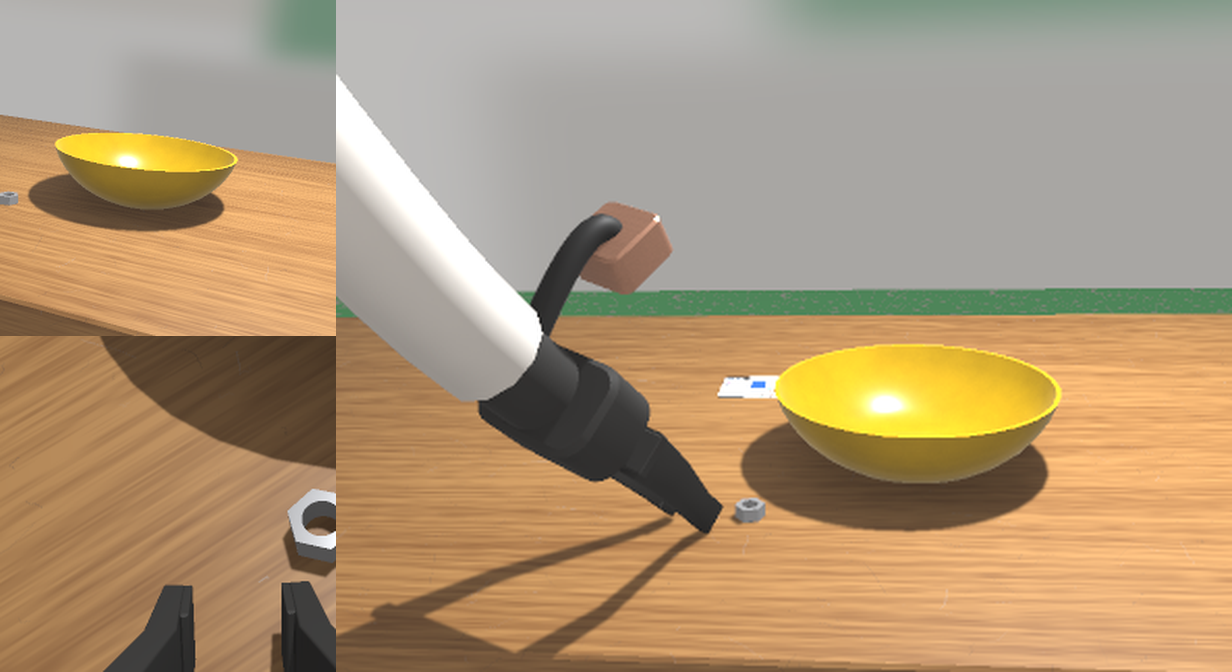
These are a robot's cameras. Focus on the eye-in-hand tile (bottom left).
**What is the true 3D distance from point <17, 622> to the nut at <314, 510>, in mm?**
Straight line: 85 mm.

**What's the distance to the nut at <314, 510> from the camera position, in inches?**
That's 7.5 in.

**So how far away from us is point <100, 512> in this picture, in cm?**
Estimated at 21.0 cm.

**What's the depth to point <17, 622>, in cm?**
It's roughly 19.9 cm from the lens.

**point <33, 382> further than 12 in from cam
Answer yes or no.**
no

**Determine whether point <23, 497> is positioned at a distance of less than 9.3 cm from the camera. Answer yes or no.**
no

